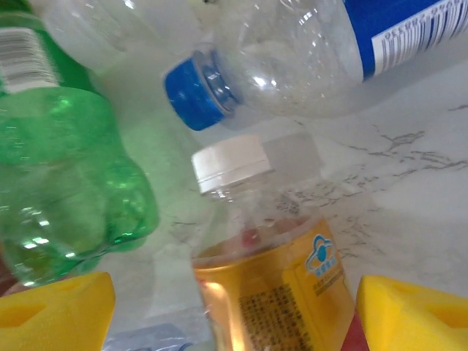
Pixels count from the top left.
Operator: Align with the green bottle: left or right?
Robot: left
Operator: Does the end effector need a leftward or rightward shift to align with the blue label at (395, 29)?
Robot: right
Operator: find the forward offset of the blue label at (395, 29) from the fingertips along the approach axis
(Unit: millimeters)
Robot: 27mm
Operator: how about the green bottle, up or down from the gripper axis in the gripper cam?
Robot: up
